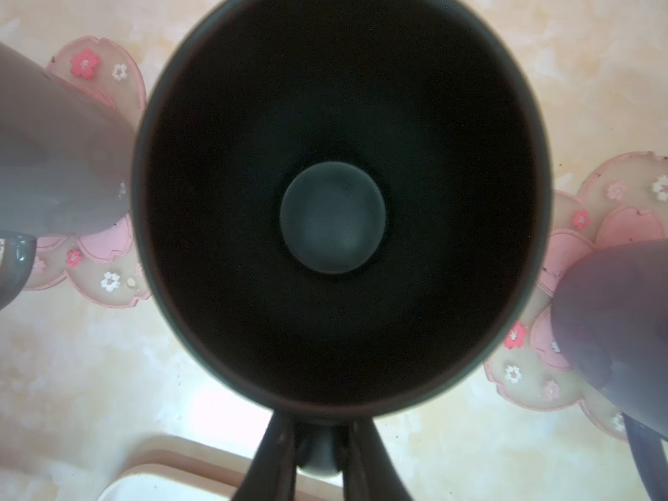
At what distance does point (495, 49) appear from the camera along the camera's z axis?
0.064 meters

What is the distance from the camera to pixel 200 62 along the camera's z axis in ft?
0.220

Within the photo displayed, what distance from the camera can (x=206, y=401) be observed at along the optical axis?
172 mm

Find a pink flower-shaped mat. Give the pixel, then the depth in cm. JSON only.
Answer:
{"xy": [109, 243], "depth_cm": 16.7}

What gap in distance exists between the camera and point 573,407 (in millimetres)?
179

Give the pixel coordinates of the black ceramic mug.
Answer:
(341, 217)

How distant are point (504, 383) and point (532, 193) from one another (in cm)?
15.1

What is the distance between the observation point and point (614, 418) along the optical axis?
7.10 inches

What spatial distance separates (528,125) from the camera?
6.5 cm

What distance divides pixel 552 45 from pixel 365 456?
8.91 inches

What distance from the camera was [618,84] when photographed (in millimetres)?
175

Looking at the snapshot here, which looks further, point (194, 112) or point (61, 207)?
point (61, 207)

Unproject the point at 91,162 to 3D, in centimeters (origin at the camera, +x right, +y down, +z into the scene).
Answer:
(-11.7, -4.0, 12.7)

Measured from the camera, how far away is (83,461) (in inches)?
6.70

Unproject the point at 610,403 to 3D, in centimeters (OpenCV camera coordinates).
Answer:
(16.3, 8.5, 18.0)

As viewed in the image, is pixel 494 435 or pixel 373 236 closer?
pixel 373 236

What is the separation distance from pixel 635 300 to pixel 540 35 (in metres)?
0.147

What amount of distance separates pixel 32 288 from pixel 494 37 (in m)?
0.257

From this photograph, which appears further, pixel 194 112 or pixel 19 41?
pixel 19 41
